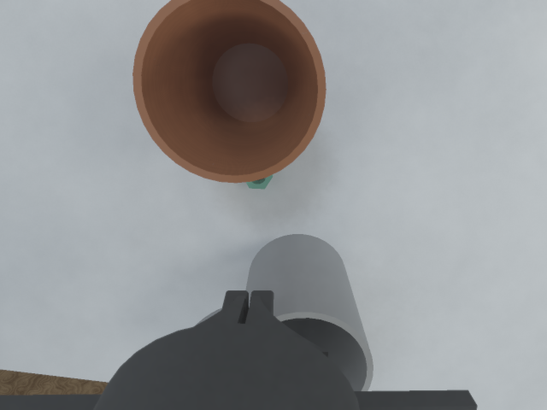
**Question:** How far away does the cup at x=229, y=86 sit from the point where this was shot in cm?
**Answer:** 23 cm, roughly.

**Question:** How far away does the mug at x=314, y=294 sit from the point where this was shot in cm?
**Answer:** 19 cm, roughly.

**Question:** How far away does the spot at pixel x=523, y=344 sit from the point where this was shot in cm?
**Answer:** 28 cm, roughly.

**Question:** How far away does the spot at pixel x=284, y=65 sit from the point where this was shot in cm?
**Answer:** 22 cm, roughly.

